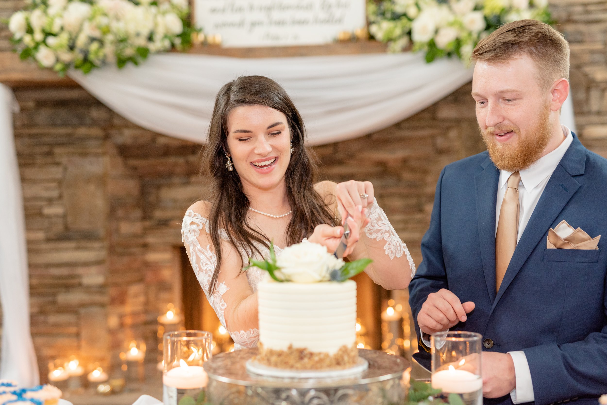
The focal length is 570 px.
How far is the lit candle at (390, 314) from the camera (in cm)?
453.9
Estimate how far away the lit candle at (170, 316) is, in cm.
456.2
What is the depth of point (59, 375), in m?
4.258
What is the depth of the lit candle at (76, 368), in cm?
426.6
